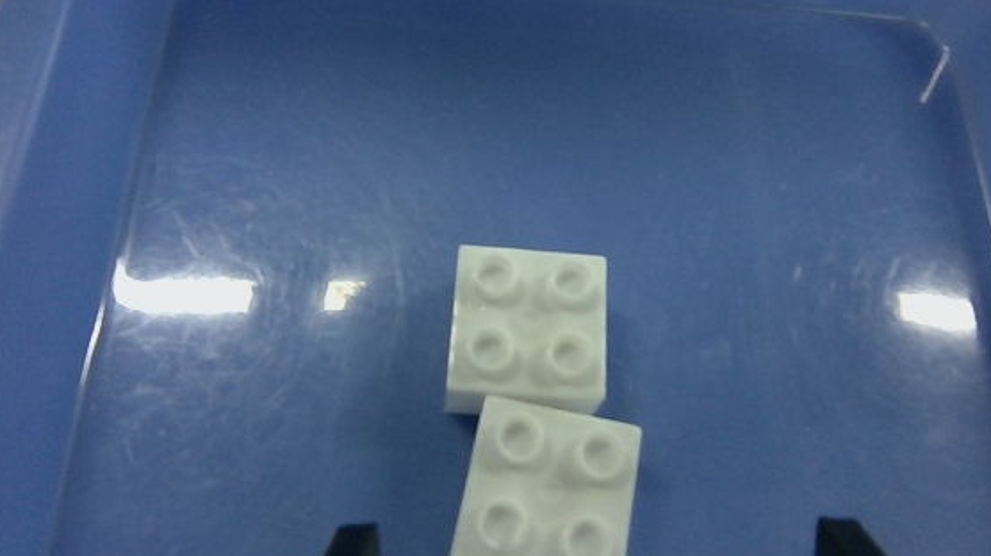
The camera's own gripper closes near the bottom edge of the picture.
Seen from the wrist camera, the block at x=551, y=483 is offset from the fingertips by 0.8 cm to the left.
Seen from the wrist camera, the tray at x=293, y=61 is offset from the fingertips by 7.4 cm to the left.
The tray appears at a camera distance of 21.6 cm.
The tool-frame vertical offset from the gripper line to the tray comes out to 10.1 cm up.
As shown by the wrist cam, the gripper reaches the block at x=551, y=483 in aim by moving up.
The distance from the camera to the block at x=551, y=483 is 16.0 cm.
